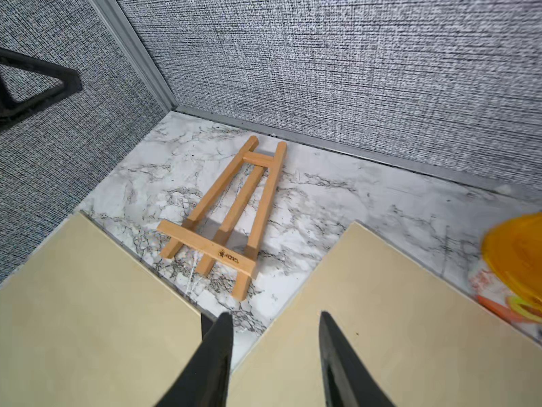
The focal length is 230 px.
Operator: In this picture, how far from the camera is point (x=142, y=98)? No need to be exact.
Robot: ~61 cm
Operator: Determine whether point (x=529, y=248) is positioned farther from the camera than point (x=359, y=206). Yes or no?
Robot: No
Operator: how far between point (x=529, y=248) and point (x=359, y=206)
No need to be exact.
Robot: ~21 cm
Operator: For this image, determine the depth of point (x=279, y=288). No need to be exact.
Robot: ~35 cm
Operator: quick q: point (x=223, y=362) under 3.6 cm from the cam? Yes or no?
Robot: No
